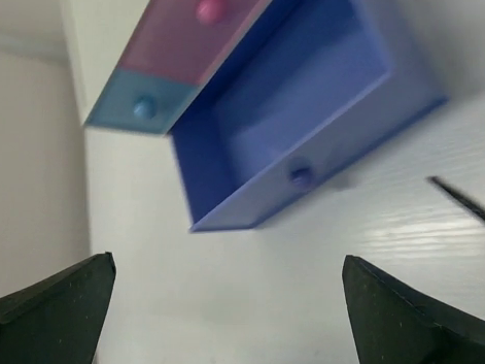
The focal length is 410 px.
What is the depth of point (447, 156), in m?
0.266
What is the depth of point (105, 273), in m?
0.144
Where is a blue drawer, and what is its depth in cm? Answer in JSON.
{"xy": [137, 102], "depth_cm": 34.5}
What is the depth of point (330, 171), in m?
0.325
